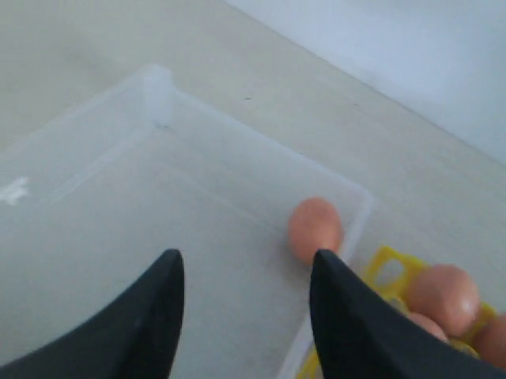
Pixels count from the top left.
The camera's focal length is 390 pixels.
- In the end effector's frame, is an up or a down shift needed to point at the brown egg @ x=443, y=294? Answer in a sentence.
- In the end effector's frame, pointing straight at the brown egg @ x=443, y=294 requires the gripper to move down.
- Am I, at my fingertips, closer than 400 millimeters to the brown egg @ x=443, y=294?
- Yes
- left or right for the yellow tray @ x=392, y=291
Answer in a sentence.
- Relative to the end effector, the yellow tray falls on the right.
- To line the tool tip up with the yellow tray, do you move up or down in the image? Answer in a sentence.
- In the camera picture, the jaws need to travel toward the yellow tray by going down.
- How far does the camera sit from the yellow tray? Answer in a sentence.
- In camera coordinates, the yellow tray has a depth of 284 millimeters.
